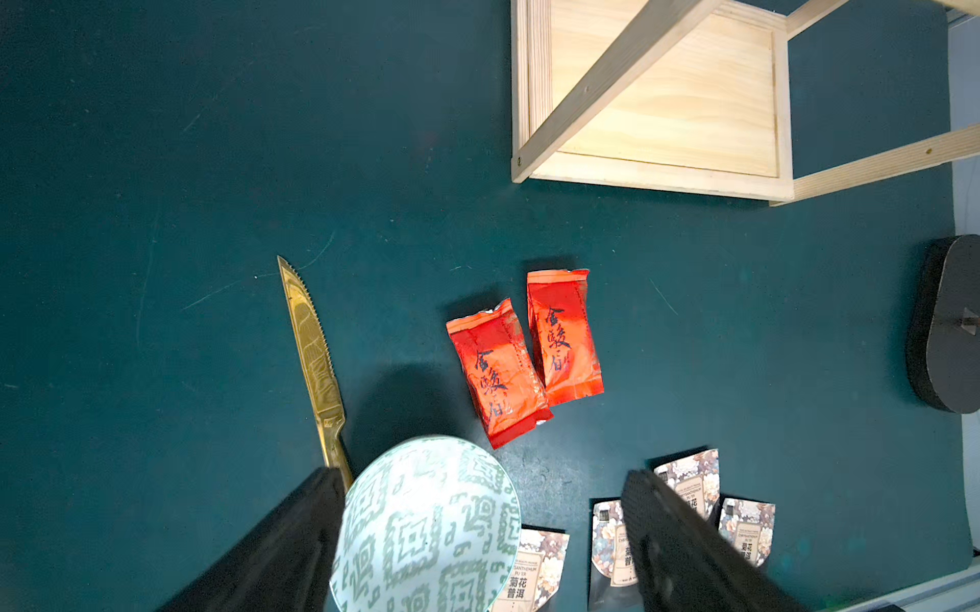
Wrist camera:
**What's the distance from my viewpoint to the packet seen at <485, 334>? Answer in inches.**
10 inches

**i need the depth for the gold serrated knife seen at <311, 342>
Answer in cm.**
24 centimetres

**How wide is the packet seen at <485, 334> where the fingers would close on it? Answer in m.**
0.05 metres

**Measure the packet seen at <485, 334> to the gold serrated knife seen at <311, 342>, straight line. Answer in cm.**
12 centimetres

